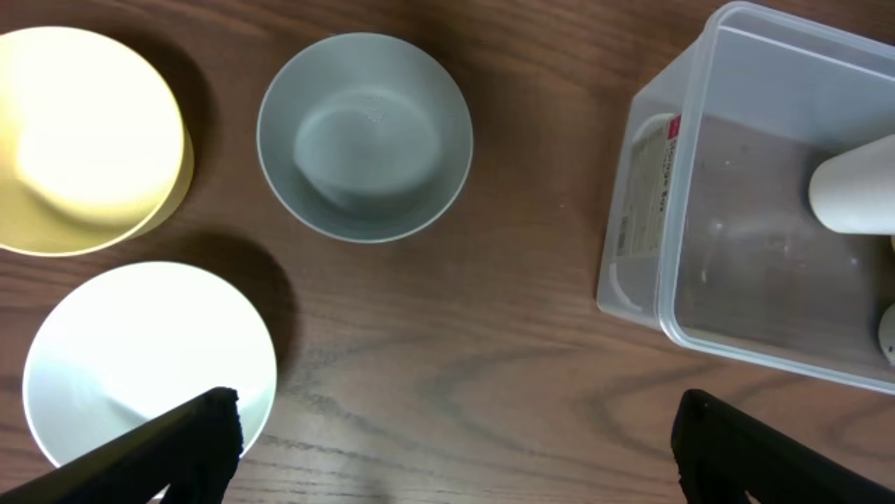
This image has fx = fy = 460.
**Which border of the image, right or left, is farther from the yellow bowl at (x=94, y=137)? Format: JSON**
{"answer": "right"}

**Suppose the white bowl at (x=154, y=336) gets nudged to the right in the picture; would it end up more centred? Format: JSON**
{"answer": "yes"}

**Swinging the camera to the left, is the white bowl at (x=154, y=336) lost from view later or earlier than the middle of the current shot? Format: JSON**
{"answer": "later"}

